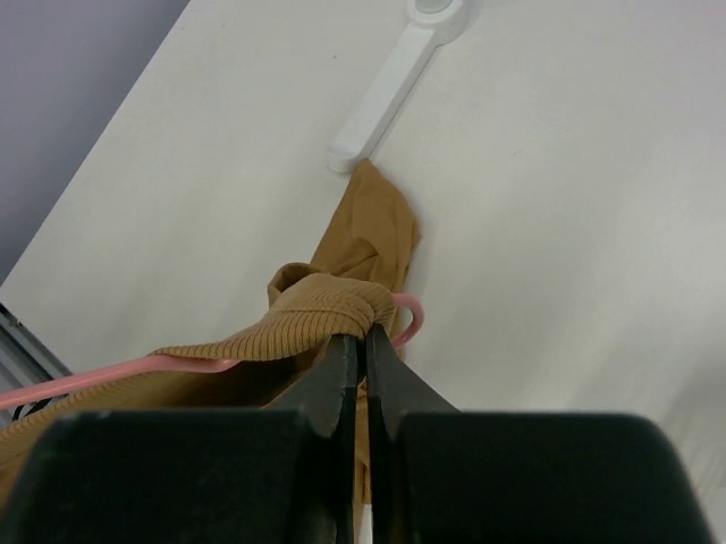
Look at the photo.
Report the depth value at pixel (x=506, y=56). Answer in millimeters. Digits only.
400

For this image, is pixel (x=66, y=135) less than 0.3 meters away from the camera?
No

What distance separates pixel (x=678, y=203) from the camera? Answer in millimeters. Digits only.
325

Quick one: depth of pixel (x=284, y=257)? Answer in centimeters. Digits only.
41.6

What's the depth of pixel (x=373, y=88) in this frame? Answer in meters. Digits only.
0.410

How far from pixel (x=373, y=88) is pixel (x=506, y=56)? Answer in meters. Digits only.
0.124

